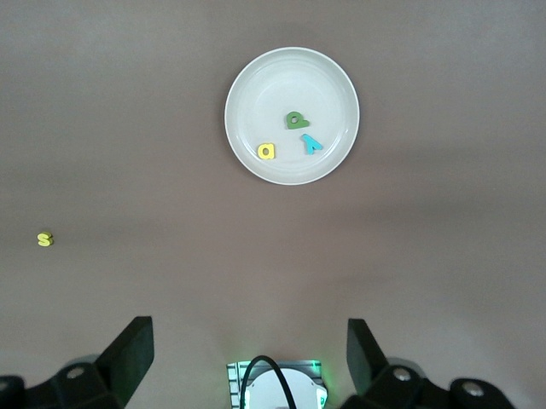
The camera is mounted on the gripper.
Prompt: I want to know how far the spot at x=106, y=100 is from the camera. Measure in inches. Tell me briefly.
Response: Measured from the camera, the spot at x=106, y=100 is 20 in away.

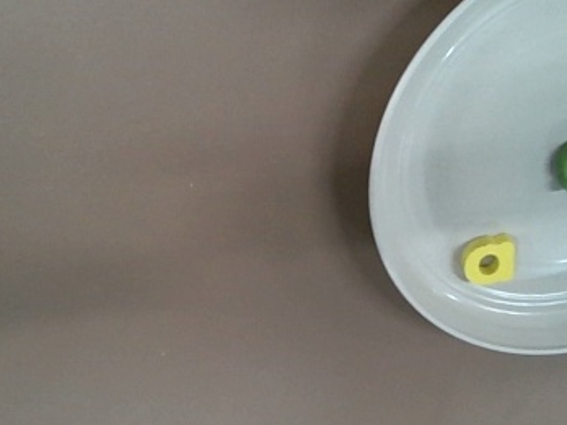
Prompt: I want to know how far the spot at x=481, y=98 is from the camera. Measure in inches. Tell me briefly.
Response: Measured from the camera, the spot at x=481, y=98 is 11 in away.

